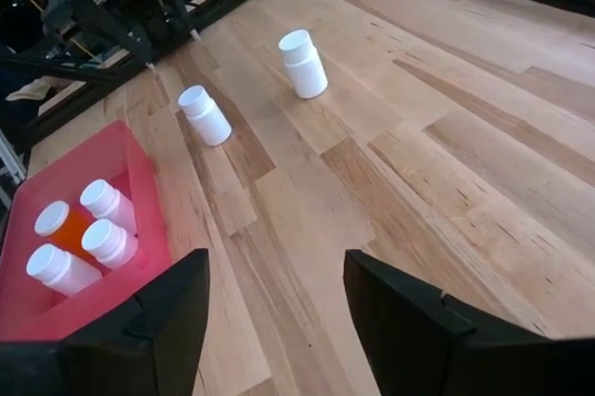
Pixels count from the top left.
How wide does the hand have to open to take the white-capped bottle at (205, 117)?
The white-capped bottle at (205, 117): about 3.8 cm.
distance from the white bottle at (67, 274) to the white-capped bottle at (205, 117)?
Close to 23.3 cm.
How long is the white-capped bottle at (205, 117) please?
It comes to about 7.7 cm.
